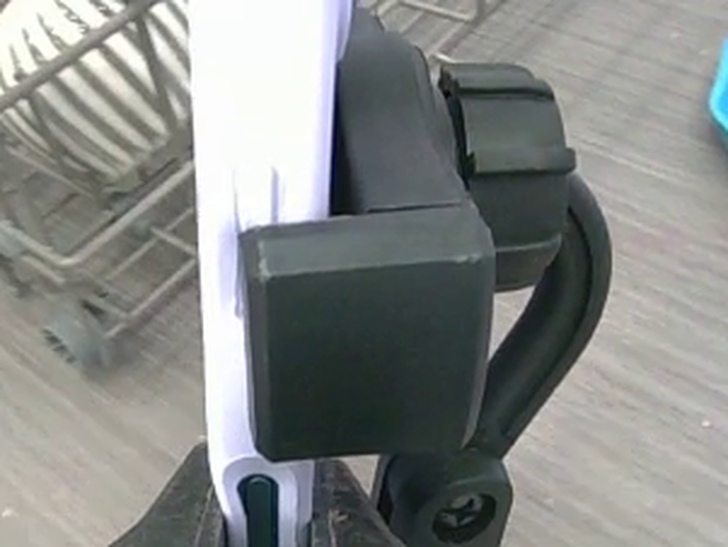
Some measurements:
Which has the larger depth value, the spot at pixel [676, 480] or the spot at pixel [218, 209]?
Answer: The spot at pixel [676, 480]
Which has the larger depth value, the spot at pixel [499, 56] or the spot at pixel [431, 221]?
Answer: The spot at pixel [499, 56]
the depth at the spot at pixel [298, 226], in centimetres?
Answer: Approx. 8.8 cm
